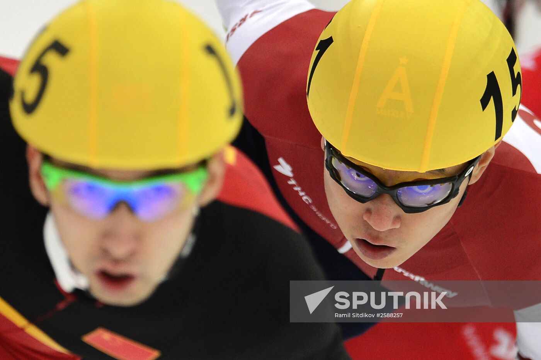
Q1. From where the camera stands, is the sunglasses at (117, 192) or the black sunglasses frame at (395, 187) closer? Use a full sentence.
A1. Of the sunglasses at (117, 192) and the black sunglasses frame at (395, 187), the shallower in depth is the sunglasses.

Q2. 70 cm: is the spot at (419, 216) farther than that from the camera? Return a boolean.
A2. true

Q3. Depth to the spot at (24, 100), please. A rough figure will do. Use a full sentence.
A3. From where the picture was taken, the spot at (24, 100) is about 77 cm away.

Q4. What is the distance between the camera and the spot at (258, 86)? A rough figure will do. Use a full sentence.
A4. The spot at (258, 86) has a depth from the camera of 124 cm.

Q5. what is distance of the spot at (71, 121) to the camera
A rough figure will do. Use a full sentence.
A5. The spot at (71, 121) lies at roughly 74 cm from the camera.

